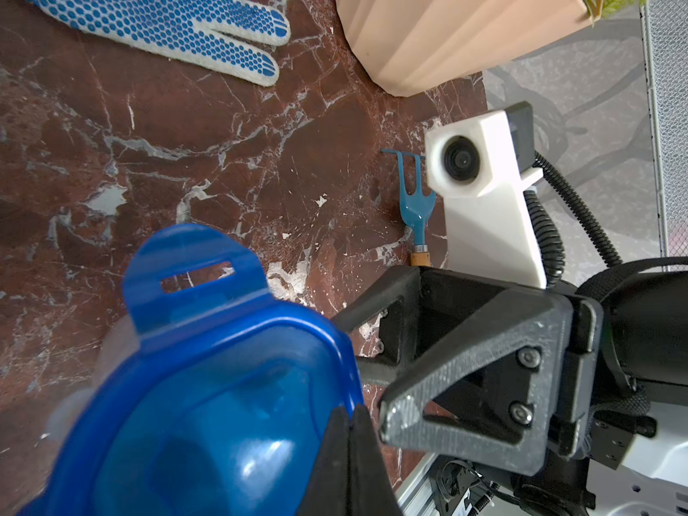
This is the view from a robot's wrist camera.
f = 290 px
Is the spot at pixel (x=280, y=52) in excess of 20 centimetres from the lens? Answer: Yes
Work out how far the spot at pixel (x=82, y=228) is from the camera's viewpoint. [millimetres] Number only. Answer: 170
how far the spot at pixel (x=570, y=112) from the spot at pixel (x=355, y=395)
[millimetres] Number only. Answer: 613
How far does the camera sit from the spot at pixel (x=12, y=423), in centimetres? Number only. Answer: 15.0
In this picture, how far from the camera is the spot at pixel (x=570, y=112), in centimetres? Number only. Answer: 49.0
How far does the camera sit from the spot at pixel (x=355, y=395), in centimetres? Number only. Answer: 10.7
